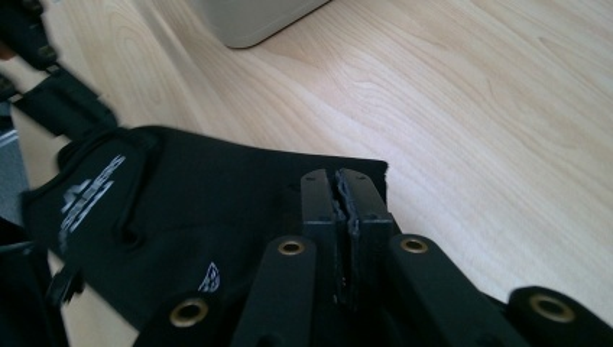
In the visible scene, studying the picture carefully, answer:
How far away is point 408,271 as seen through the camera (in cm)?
6.2

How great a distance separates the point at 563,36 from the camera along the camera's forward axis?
0.834ft

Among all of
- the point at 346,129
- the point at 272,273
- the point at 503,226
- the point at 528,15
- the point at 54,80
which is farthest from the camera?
the point at 528,15

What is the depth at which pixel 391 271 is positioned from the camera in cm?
6.8

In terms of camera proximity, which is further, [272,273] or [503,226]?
[503,226]

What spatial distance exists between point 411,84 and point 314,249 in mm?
222

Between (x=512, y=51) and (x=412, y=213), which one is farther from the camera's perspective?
(x=512, y=51)

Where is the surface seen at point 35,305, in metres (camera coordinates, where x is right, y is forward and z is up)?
(-0.223, 0.257, -0.109)

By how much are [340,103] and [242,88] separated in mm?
88

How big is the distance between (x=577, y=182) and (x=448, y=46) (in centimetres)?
14.1

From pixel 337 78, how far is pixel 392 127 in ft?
0.215

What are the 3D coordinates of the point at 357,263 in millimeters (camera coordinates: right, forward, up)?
(13, 78, -23)

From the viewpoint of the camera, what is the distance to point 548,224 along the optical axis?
0.198m

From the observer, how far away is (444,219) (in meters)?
0.207

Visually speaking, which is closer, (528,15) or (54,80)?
(54,80)

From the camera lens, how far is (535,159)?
21.6 centimetres

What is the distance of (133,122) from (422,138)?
244mm

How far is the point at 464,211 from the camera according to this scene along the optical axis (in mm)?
208

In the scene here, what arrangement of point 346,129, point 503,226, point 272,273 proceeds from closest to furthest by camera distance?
point 272,273 < point 503,226 < point 346,129

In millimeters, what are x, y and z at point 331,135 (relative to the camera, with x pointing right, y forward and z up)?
(20, 245, 30)

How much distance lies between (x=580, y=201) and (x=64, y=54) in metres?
0.469

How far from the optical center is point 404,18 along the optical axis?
0.936 ft

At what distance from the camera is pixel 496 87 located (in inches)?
9.58
